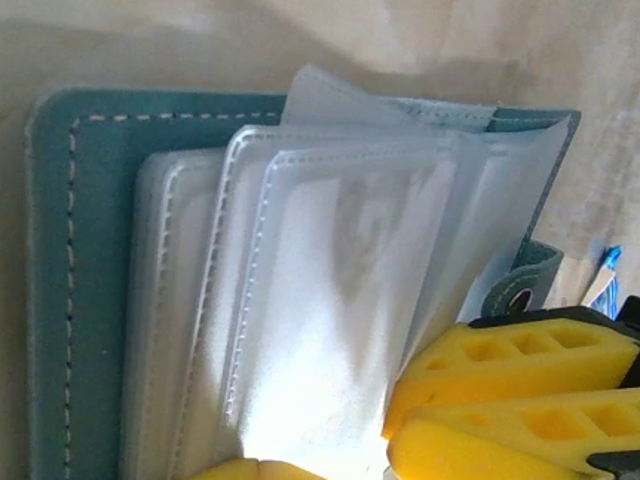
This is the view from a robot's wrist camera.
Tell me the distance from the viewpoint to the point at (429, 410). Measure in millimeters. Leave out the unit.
125

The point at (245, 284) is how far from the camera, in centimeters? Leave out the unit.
7.8

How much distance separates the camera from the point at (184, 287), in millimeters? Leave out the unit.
72

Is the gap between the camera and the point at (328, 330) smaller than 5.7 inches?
Yes

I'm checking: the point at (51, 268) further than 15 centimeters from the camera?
No

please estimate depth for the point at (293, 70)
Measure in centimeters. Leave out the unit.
9.0

